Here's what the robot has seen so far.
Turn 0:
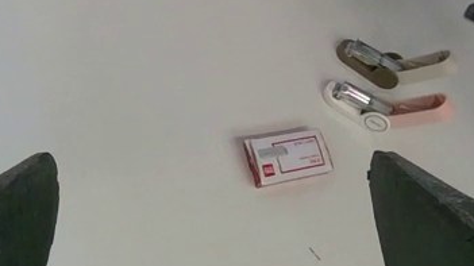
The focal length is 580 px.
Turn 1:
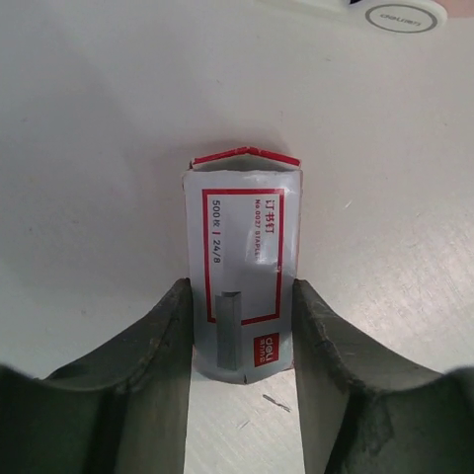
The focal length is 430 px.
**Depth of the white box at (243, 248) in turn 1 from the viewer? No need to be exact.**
5 in

